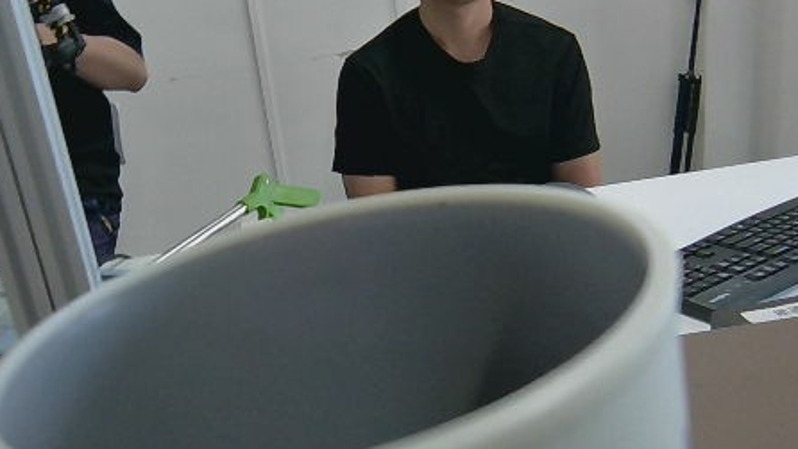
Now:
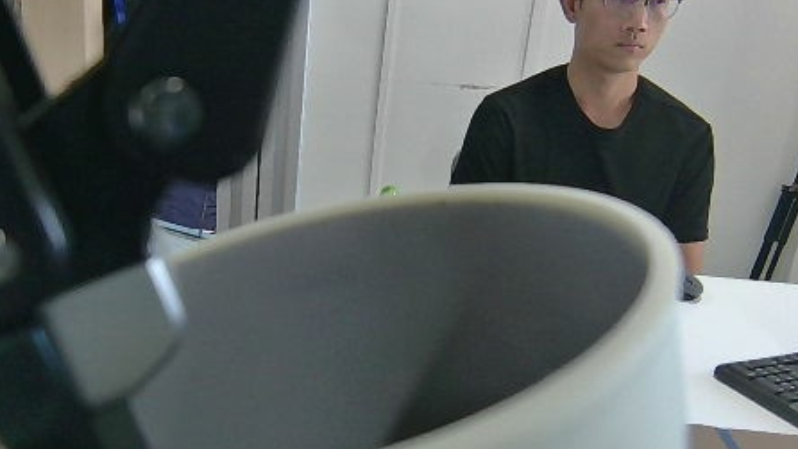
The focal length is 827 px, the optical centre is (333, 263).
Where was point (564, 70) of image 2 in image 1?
[416, 14]
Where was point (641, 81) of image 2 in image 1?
[495, 6]
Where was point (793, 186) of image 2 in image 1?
[688, 73]
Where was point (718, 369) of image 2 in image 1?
hidden
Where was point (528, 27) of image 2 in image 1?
out of view
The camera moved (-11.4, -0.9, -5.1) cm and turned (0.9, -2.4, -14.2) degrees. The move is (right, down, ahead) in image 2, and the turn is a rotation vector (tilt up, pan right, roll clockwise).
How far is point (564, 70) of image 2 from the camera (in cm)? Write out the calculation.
Match in image 1: (416, 14)
Lens distortion: small
Corrected for the turn = (416, 14) rotated by (-0.9, 2.4, 14.2) degrees = (508, 59)
Parallax in x = 508 - 564 = -56 px
Pixels from centre = 508 - 333 = 175 px
Depth = (focal length · move right - pixels from centre · move ahead) / parallax = (827 · (-11.4) - 175 · (-5.1)) / (-56) = (-9427.8 - (-892.5)) / (-56) = -8535.3 / (-56) = 152.4 cm
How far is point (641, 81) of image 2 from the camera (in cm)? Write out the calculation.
Match in image 1: (495, 6)
Lens distortion: small
Corrected for the turn = (495, 6) rotated by (-0.9, 2.4, 14.2) degrees = (587, 69)
Parallax in x = 587 - 641 = -54 px
Pixels from centre = 587 - 333 = 254 px
Depth = (focal length · move right - pixels from centre · move ahead) / parallax = (827 · (-11.4) - 254 · (-5.1)) / (-54) = (-9427.8 - (-1295.4)) / (-54) = -8132.4 / (-54) = 150.6 cm
